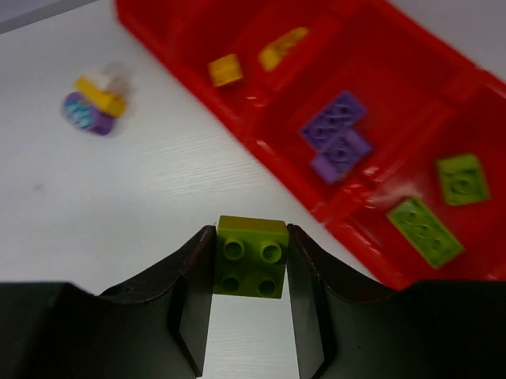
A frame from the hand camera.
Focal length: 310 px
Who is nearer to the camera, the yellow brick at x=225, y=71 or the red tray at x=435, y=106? the red tray
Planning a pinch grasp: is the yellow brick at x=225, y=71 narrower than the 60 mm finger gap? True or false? true
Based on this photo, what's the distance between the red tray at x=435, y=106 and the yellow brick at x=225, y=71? 0.217 m
